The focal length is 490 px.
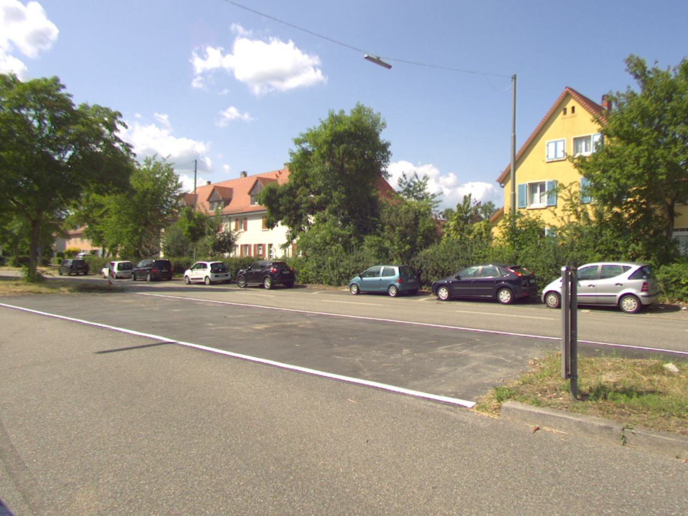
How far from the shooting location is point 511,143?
2280cm

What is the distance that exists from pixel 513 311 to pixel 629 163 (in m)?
6.41

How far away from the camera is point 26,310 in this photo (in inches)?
563

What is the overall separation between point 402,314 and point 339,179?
541 inches

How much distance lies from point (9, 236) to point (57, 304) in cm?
7035

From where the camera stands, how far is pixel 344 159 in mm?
27776

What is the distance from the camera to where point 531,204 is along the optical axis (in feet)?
96.3

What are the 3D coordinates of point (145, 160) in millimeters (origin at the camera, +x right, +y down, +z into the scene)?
(-19087, -9218, 48351)

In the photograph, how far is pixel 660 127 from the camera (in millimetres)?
16868

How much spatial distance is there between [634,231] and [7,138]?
26.4m

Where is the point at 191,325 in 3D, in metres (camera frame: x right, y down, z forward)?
(-3.28, 1.42, 10.83)

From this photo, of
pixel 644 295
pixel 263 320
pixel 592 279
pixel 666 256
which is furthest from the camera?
pixel 666 256

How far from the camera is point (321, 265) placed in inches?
1110

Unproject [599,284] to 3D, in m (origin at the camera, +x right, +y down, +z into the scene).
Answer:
(8.34, 0.85, 15.65)

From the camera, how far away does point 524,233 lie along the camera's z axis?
20.2m

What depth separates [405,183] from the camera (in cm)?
2658

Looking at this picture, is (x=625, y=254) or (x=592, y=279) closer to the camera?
(x=592, y=279)

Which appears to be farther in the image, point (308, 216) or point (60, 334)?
point (308, 216)

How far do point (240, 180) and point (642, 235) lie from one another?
51289 millimetres

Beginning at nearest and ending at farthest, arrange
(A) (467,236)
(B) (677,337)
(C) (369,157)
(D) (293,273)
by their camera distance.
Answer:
(B) (677,337) → (A) (467,236) → (C) (369,157) → (D) (293,273)

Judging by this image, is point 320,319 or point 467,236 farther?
point 467,236

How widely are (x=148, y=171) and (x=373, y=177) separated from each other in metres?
28.4

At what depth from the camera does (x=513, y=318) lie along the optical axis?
503 inches
